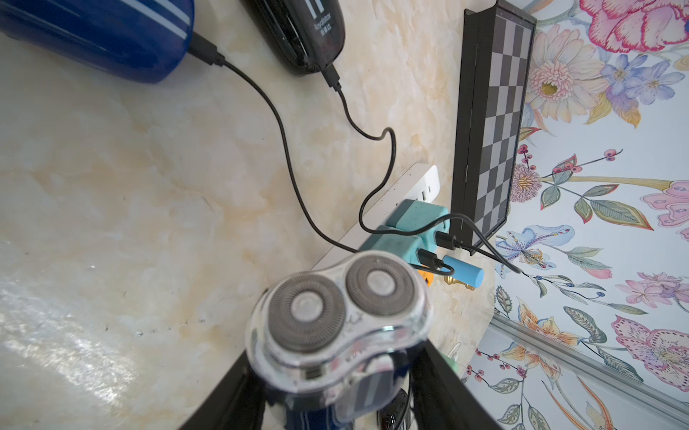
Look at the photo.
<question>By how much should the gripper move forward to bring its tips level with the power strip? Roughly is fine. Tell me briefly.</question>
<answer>Around 18 cm to go.</answer>
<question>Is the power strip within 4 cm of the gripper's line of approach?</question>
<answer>No.</answer>
